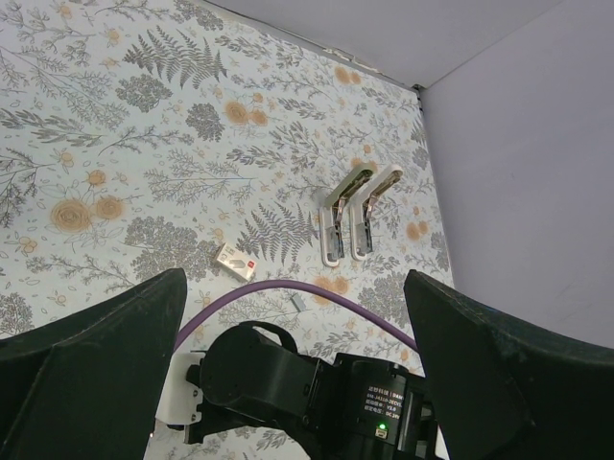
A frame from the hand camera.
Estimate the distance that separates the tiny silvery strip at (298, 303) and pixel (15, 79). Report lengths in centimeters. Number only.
45.3

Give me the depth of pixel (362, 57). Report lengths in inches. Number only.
32.5

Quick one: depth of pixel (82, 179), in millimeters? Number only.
437

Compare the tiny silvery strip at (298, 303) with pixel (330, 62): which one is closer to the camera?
tiny silvery strip at (298, 303)

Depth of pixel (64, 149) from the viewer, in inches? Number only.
17.1

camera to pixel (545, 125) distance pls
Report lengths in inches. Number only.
28.9

